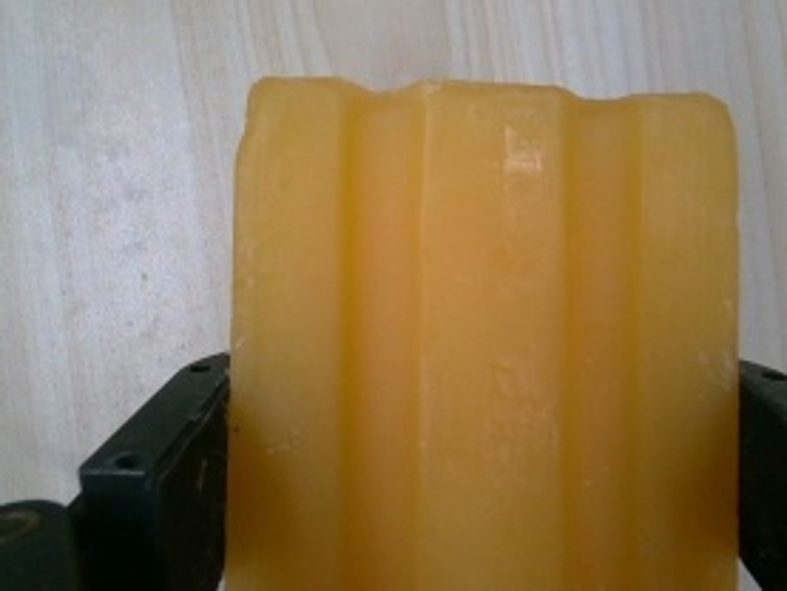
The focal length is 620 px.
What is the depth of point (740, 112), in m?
0.17
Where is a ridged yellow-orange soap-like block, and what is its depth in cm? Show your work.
Pixel: (484, 484)
Edge pixels: (230, 380), (733, 384)
Size in pixels = √((733 − 230)² + (384 − 380)²) = 503 px
Physical size ≈ 6.6 cm
Depth = focal length × physical size / size in pixels = 620 × 6.6 / 503 = 8.1 cm
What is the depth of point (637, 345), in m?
0.08
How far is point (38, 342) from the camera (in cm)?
16.6
